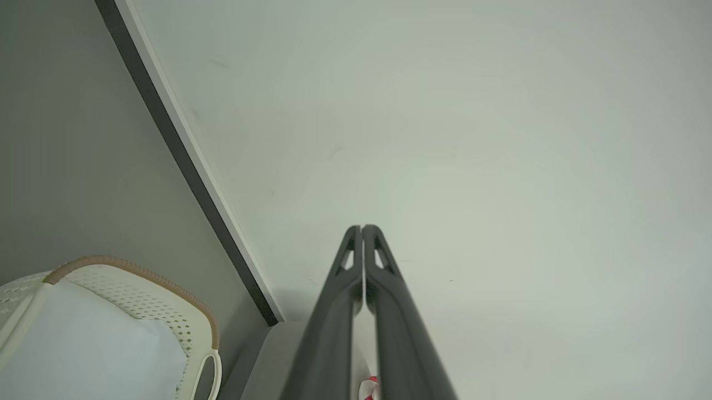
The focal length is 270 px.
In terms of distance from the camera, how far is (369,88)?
51.7cm

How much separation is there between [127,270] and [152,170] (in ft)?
1.005

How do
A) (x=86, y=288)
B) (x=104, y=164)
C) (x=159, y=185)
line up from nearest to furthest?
(x=86, y=288), (x=104, y=164), (x=159, y=185)

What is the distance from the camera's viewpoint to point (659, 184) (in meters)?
0.544

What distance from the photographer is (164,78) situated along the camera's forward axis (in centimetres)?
53.6

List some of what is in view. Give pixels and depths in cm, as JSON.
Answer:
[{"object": "basket", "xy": [138, 311], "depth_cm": 45.2}]

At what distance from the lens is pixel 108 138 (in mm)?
481

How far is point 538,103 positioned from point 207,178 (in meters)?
0.720

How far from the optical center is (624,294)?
698 millimetres

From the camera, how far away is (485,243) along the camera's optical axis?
672 mm

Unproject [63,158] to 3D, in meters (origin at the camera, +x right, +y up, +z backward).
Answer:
(-0.463, 0.084, -0.406)

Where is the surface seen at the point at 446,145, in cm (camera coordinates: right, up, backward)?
(18.5, 13.6, -56.1)

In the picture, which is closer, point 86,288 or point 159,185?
point 86,288

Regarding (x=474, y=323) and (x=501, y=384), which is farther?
(x=501, y=384)

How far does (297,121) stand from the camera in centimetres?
56.3

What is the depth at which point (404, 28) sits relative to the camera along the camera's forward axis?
464mm

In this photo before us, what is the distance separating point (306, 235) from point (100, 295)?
0.413 m

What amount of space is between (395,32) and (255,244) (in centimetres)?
60.1
